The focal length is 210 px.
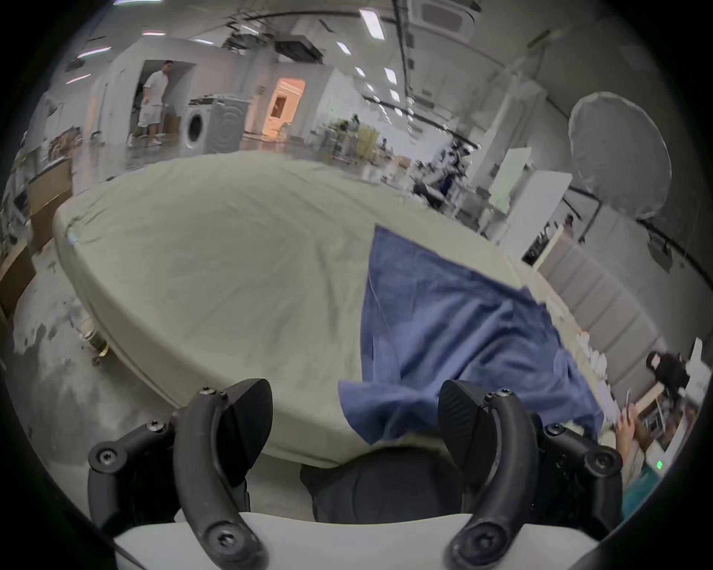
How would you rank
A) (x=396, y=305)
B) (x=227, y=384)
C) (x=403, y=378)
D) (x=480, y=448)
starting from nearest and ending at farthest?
(x=480, y=448) < (x=227, y=384) < (x=403, y=378) < (x=396, y=305)

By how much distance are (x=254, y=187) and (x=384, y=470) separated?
493mm

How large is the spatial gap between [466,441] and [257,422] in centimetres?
9.6

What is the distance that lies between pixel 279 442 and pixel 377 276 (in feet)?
0.724

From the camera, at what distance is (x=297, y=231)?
0.990 ft

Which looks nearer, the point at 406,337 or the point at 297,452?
the point at 297,452

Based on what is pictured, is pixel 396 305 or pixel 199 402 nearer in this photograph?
pixel 199 402

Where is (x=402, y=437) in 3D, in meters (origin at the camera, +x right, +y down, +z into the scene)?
(0.036, 0.121, 0.138)

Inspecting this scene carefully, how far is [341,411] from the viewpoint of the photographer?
13.8cm

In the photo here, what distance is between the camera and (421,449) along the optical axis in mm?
138

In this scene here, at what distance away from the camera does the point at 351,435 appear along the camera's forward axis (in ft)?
0.422

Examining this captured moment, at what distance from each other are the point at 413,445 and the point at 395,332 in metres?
0.117

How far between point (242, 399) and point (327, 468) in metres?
0.126

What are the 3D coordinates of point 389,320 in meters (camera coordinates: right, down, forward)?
(0.036, 0.038, 0.231)

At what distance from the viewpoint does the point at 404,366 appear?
18.9cm

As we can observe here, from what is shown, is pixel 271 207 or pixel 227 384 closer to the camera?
pixel 227 384

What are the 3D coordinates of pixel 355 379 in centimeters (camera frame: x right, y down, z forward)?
(-0.1, 7.8, 16.6)

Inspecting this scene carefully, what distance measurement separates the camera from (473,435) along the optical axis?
0.214 ft

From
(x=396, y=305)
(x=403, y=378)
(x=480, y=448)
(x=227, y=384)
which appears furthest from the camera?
(x=396, y=305)

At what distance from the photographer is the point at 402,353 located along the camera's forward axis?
20.0 cm

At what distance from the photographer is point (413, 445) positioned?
0.138m

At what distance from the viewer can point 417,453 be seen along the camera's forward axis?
135mm

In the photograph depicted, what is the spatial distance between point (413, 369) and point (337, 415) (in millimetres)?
89
